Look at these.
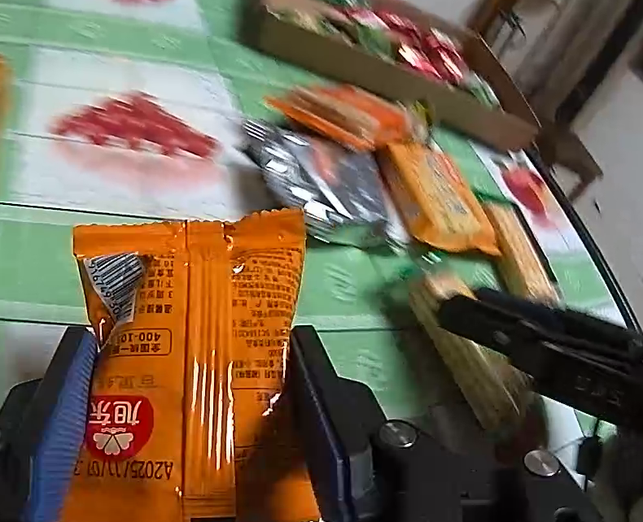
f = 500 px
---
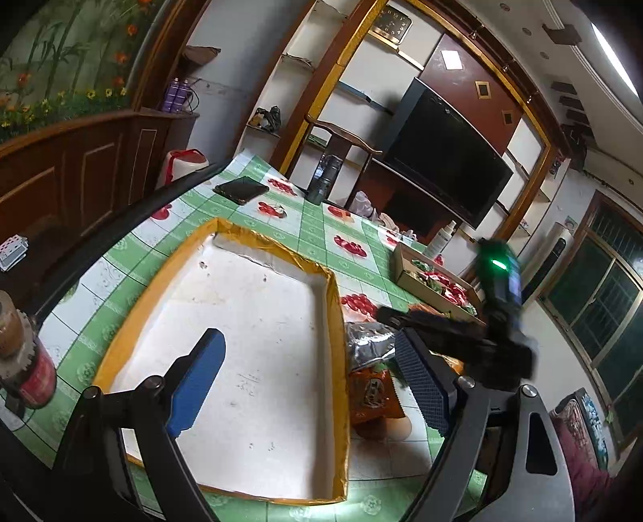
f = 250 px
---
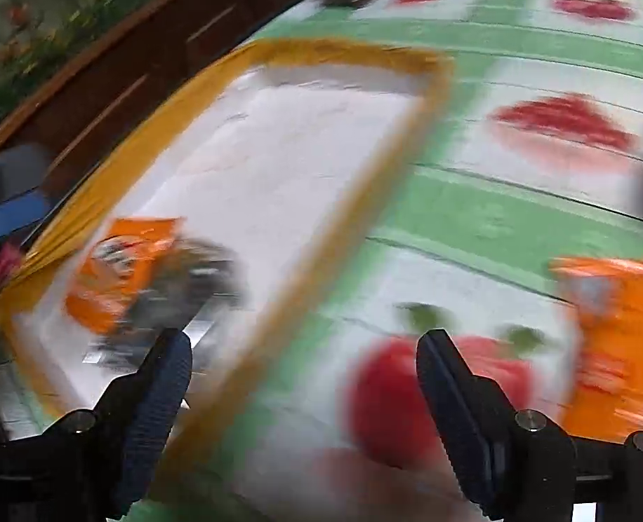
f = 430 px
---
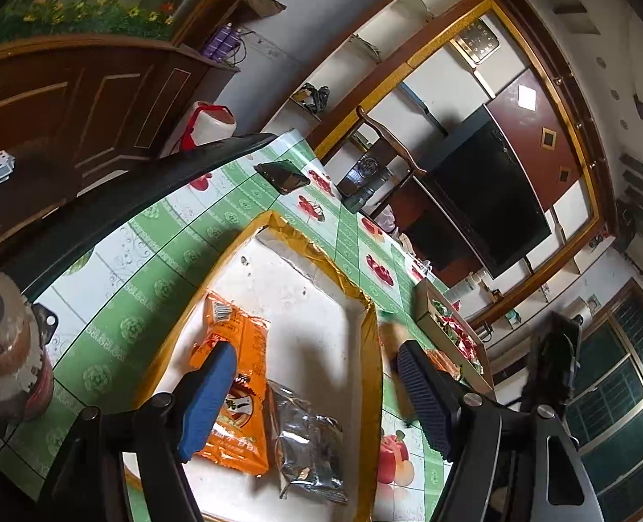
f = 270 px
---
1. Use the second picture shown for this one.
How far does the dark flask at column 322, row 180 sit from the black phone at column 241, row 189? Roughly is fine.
~10 inches.
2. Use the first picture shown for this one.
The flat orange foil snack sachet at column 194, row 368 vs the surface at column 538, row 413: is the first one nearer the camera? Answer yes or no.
Yes.
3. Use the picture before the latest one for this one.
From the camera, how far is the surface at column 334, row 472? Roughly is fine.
~6 inches.
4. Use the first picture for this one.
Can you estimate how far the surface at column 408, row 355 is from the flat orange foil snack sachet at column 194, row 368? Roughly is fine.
~7 inches.
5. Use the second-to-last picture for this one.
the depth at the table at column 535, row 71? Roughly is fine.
~10 inches.
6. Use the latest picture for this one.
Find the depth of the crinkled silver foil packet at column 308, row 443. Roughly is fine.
~7 inches.
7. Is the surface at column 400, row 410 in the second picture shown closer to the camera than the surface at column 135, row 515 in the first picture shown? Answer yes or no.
No.
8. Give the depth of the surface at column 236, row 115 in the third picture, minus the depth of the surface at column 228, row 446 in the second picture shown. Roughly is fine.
8 inches.
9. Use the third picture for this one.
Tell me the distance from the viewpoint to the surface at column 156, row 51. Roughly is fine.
~40 inches.
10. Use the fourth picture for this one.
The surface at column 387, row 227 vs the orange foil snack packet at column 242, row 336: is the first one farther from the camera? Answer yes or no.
Yes.
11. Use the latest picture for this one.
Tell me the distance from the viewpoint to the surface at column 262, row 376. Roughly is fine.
~7 inches.
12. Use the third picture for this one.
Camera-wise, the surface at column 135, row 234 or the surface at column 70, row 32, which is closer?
The surface at column 135, row 234.
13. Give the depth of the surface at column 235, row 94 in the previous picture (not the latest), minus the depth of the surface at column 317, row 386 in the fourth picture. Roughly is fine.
4 inches.
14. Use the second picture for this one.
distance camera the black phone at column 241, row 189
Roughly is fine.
~21 inches.
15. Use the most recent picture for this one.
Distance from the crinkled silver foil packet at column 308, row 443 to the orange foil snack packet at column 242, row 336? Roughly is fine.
~4 inches.
